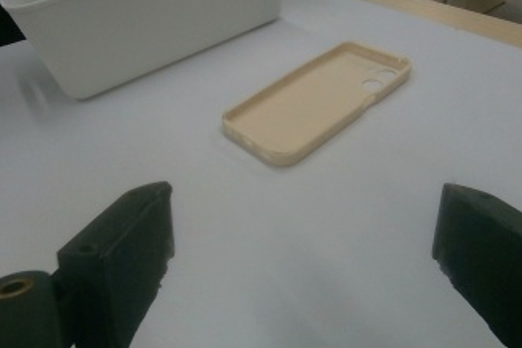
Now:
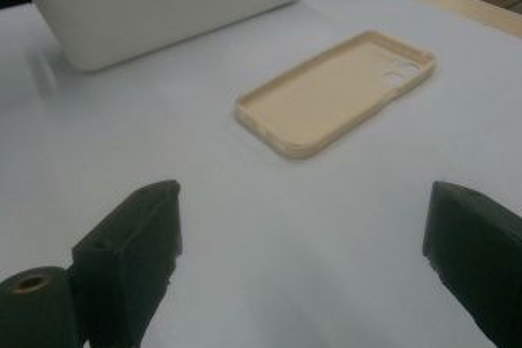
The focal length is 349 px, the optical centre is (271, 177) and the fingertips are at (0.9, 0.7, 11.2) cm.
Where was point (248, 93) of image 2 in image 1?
[234, 109]
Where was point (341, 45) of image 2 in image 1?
[320, 57]
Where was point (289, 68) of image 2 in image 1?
[271, 82]
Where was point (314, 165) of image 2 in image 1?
[301, 172]
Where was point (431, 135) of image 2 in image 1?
[411, 136]
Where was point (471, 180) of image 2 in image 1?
[466, 179]
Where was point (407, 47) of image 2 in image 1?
[383, 54]
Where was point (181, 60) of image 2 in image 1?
[169, 82]
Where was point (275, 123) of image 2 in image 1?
[260, 135]
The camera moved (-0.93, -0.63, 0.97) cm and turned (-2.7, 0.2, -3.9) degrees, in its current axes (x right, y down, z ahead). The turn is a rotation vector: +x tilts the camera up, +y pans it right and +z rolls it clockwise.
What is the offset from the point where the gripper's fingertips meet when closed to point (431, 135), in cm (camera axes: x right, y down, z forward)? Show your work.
Match in image 1: (411, 136)
Lens distortion: small
With the camera's turn undone = (411, 136) rotated by (2.7, -0.2, 3.9) degrees = (413, 129)
Shift in x = 413 − 431 = -18 px
Pixels from centre = 413 − 271 = 142 px
Depth = (focal length × move right − pixels from centre × move ahead) / shift = (349 × (-0.93) − 142 × 0.97) / (-18) = (-324.57 − 137.74) / (-18) = -462.31 / (-18) = 25.7 cm
Right of the camera = (x − centre x) × depth / focal length = (431 − 271) × 25.7 / 349 = 11.8 cm
Down from the camera = (y − centre y) × depth / focal length = (135 − 177) × 25.7 / 349 = -3.1 cm
Offset = (right, down, depth) − fingertips = (11.8, -3.1, 25.7) − (0.9, 0.7, 11.2) = (10.9, -3.8, 14.5) cm
Between the fingers? no
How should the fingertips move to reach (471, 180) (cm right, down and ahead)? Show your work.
Match in image 1: (466, 179)
Lens distortion: small
With the camera's turn undone = (466, 179) rotated by (2.7, -0.2, 3.9) degrees = (464, 176)
Shift in x = 464 − 471 = -7 px, too small to triangulate
Depth by eye ≈ 22.1 cm
Right of the camera = (x − centre x) × depth / focal length = (471 − 271) × 22.1 / 349 = 12.7 cm
Down from the camera = (y − centre y) × depth / focal length = (180 − 177) × 22.1 / 349 = 0.2 cm
Offset = (right, down, depth) − fingertips = (12.7, 0.2, 22.1) − (0.9, 0.7, 11.2) = (11.8, -0.5, 10.9) cm
Between the fingers? no
